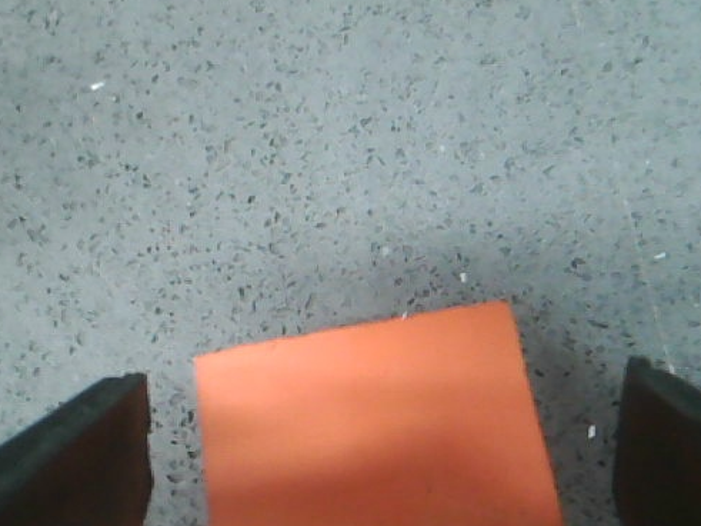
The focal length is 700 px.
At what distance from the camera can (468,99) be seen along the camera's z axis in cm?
21.7

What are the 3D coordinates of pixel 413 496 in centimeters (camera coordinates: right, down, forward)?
(1.0, 3.8, 11.6)

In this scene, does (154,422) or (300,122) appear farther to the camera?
(300,122)

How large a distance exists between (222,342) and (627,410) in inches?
4.64

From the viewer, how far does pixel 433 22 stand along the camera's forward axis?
22.8 centimetres

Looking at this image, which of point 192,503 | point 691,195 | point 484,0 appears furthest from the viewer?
point 484,0

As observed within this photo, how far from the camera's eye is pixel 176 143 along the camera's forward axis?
215 millimetres

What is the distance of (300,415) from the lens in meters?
0.12

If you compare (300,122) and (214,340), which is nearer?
(214,340)

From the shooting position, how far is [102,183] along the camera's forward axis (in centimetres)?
21.1

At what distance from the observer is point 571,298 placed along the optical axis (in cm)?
19.1

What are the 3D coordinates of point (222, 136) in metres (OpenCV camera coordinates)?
(-0.039, -0.039, 0.215)

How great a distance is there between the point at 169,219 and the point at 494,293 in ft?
0.31

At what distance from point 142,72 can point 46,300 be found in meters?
0.08

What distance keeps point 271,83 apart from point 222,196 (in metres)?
0.04

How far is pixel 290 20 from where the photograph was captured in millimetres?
231

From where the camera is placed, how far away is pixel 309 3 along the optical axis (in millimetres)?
233

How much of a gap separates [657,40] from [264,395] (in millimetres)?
177

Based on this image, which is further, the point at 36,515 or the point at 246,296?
the point at 246,296

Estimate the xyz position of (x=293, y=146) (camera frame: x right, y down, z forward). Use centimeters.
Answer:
(-1.7, -3.5, 21.3)

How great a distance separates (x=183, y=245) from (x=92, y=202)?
0.102ft

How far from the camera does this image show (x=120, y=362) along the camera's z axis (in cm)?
19.0

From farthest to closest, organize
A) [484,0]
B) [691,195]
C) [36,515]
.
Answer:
[484,0] → [691,195] → [36,515]
